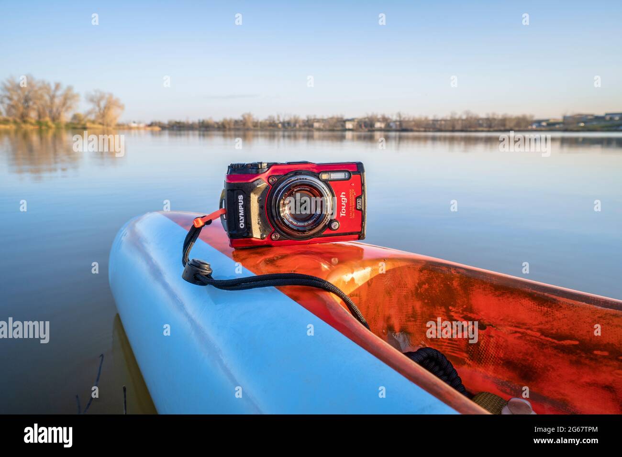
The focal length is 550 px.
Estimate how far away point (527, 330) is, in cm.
43.2
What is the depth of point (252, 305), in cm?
37.8
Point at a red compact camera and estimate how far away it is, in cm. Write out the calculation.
Position in the image: (294, 202)
Endpoints: (220, 206), (364, 200)
Apparent size = √((364 − 220)² + (206 − 200)²) = 144 px
Real size ≈ 11.4 cm
Distance from the camera = focal length × real size ÷ apparent size = 550 × 11.4 ÷ 144 = 43.5 cm
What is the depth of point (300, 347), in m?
0.335
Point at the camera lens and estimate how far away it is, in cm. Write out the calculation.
Position in the image: (302, 206)
Endpoints: (296, 237), (307, 175)
Apparent size = √((307 − 296)² + (237 − 175)²) = 63 px
Real size ≈ 5.0 cm
Distance from the camera = focal length × real size ÷ apparent size = 550 × 5.0 ÷ 63 = 43.7 cm
